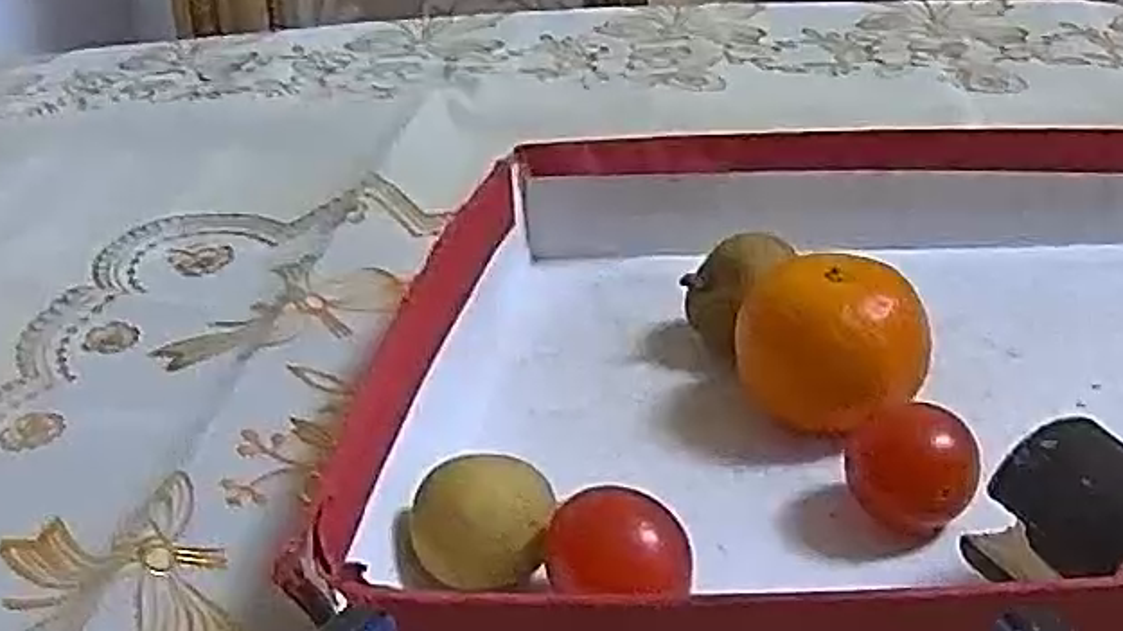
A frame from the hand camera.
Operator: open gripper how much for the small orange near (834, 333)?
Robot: 4.3 centimetres
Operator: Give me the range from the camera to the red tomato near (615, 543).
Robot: 23.6 centimetres
